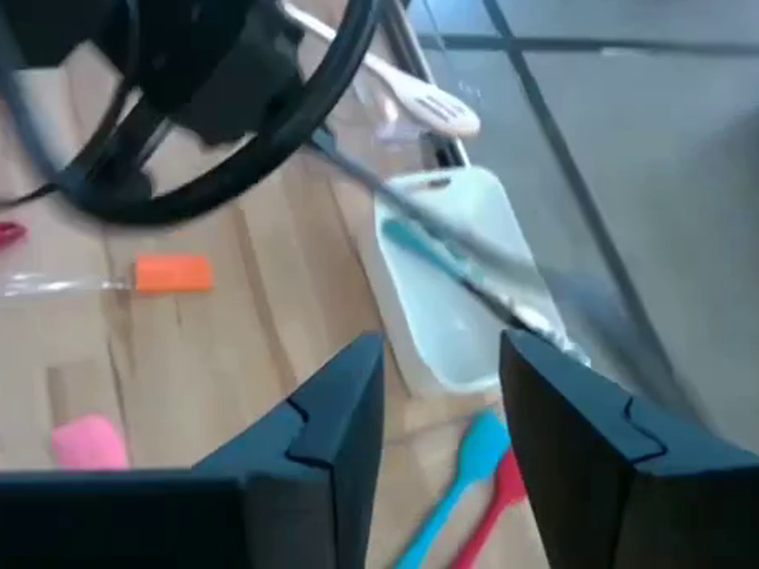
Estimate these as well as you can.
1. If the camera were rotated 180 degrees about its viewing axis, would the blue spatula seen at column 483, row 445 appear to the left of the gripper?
Yes.
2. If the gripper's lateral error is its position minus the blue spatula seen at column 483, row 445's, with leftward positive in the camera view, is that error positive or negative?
Positive.
